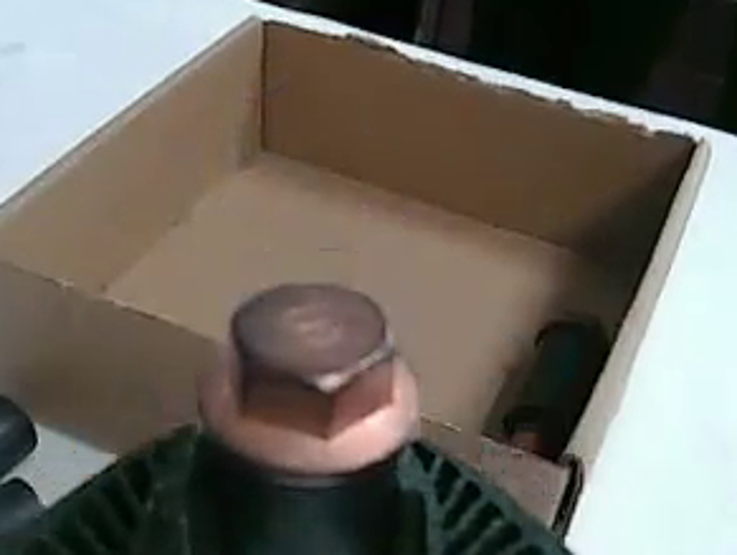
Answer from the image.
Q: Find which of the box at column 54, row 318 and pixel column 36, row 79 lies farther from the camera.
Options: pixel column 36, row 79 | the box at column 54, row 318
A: pixel column 36, row 79
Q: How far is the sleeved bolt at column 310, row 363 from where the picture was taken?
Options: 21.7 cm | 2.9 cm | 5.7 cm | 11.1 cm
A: 11.1 cm
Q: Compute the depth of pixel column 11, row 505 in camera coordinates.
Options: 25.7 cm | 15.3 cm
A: 25.7 cm
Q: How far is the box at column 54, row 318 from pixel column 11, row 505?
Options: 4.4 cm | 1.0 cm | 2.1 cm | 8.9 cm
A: 4.4 cm
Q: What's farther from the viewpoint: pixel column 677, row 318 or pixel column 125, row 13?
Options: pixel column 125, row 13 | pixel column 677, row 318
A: pixel column 125, row 13
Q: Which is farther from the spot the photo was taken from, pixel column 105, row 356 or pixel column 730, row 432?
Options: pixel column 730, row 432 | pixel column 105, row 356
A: pixel column 730, row 432
